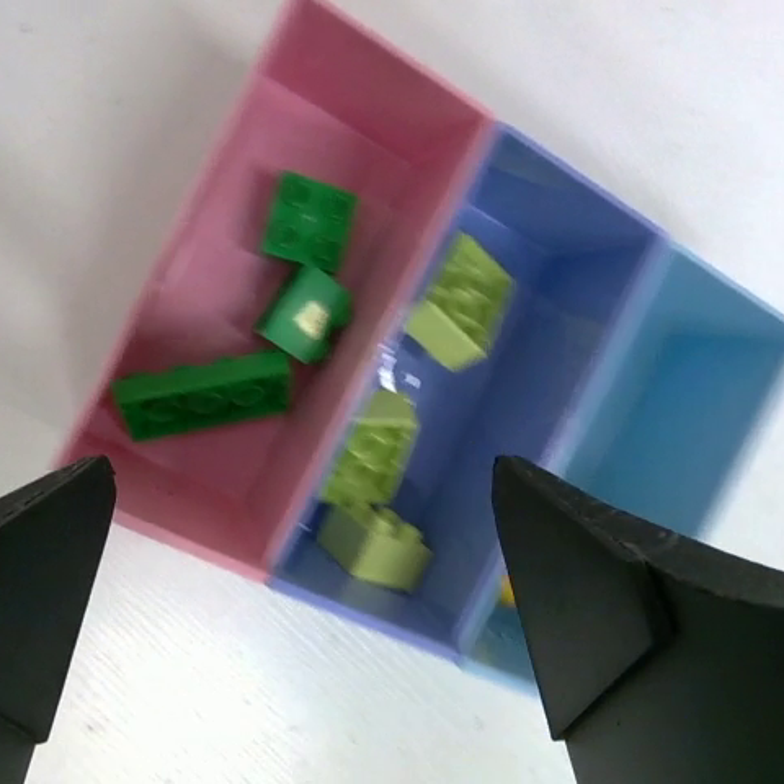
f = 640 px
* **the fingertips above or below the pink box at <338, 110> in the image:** below
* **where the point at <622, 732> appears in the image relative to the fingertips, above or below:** below
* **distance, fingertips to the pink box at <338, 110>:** 164 mm
